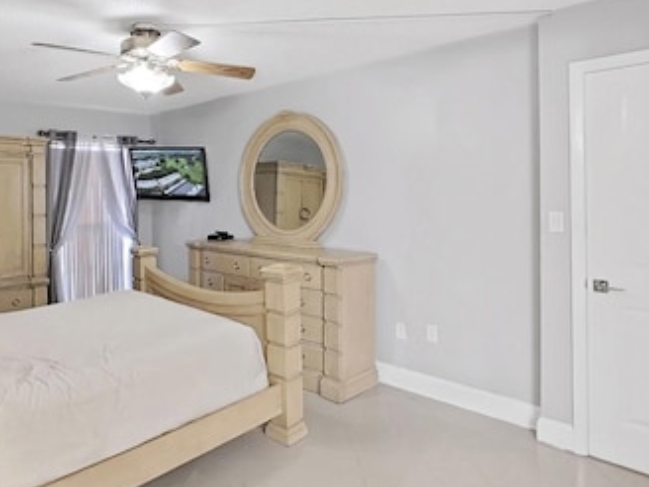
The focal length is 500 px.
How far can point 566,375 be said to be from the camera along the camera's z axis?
299 cm

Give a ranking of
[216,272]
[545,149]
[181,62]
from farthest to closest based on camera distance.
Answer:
[216,272] → [545,149] → [181,62]

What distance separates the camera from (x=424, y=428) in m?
3.19

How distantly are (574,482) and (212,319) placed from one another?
192 cm

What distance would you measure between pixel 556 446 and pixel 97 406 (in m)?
2.42

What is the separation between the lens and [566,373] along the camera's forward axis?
2.98 m

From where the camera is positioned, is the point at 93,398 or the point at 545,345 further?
the point at 545,345

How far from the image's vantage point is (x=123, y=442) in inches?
79.8

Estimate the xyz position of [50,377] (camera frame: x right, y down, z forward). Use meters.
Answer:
(-1.13, 0.54, 1.92)

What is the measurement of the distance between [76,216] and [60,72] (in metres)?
1.85

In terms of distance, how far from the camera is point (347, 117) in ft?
12.5

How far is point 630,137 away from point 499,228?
0.84 meters

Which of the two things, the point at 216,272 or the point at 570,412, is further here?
the point at 216,272

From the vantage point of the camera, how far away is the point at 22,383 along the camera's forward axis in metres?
1.84

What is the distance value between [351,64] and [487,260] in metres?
1.63

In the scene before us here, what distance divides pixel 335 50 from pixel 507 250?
5.35 feet

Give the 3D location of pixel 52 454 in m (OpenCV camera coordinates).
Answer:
(-1.03, 0.78, 1.78)

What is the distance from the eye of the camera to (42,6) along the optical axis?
203 cm

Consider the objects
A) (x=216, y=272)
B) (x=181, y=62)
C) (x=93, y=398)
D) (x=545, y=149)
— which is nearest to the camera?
(x=93, y=398)

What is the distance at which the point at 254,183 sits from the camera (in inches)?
174

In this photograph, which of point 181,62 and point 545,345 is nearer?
point 181,62

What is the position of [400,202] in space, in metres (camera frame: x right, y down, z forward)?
(0.49, -0.31, 3.65)

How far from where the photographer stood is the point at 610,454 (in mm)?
2900
